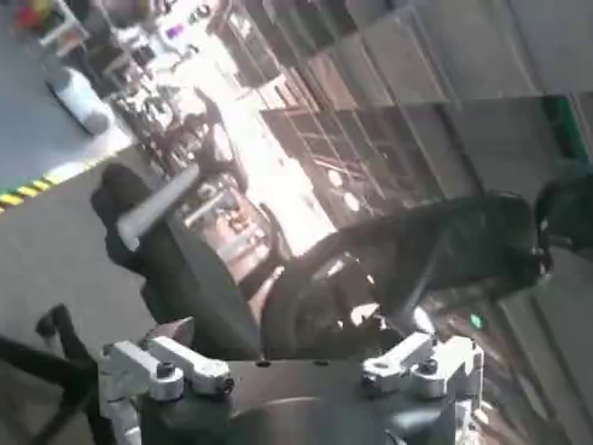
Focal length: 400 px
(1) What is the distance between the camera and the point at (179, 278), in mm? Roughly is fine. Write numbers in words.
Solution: six hundred ninety-six millimetres
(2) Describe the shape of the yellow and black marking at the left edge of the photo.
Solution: It is a long, narrow, straight strip.
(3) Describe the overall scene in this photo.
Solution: The view is tilted and somewhat blurry, showing a cluttered indoor workspace with a very bright, overexposed area near the middle. Large dark objects that look like parts of a chair fill the center, with a grey floor on the left and pale panels on the upper right. The gripper's light-coloured jaws and dark body are visible along the bottom edge.
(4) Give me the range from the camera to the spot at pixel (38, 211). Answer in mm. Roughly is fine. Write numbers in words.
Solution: one thousand four hundred seventy-two millimetres
